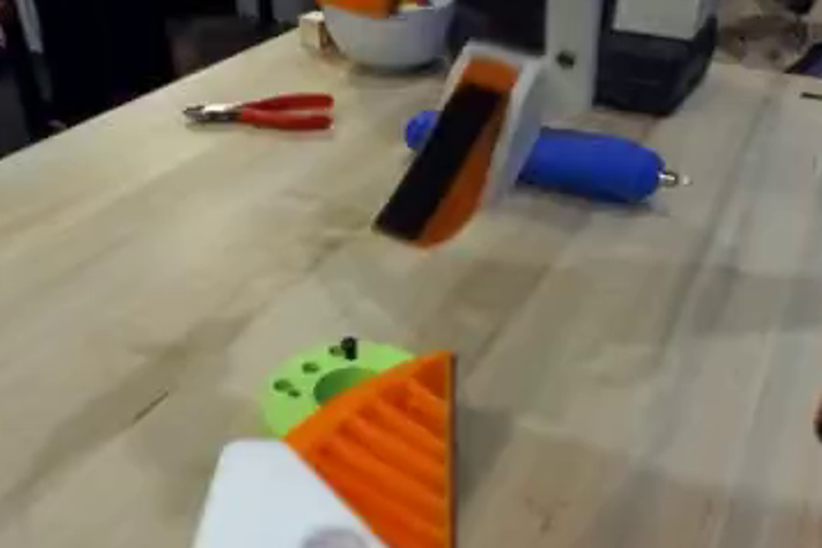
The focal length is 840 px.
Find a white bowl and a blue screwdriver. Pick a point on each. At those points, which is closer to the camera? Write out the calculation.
White bowl: pixel (394, 42), depth: about 82.7 cm
Blue screwdriver: pixel (595, 166), depth: about 61.6 cm
Compare the depths: 61.6 < 82.7
Closer to the camera: blue screwdriver
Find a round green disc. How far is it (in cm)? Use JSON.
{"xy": [318, 374], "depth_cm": 42.7}
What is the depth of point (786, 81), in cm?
87.1
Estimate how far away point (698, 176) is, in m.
0.681
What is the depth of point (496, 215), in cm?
61.7
